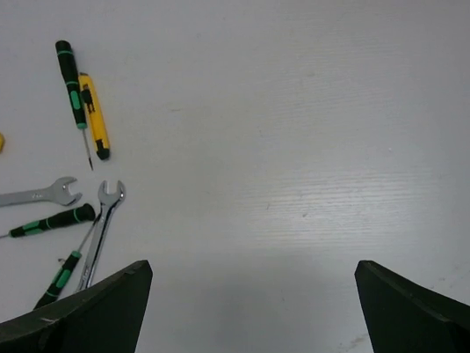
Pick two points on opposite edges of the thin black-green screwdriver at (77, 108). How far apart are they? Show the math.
Physical size ≈ 15.1 cm
Edges: (62, 39), (91, 169)
Apparent size = √((91 − 62)² + (169 − 39)²) = 133 px
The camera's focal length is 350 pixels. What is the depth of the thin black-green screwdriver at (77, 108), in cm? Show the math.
Distance from the camera = focal length × physical size / apparent size = 350 × 15.1 / 133 = 39.7 cm
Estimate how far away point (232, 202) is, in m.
0.364
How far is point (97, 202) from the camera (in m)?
0.377
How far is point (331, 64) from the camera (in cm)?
36.6
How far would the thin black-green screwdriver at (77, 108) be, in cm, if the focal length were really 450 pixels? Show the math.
Distance from the camera = focal length × physical size / apparent size = 450 × 15.1 / 133 = 51.1 cm
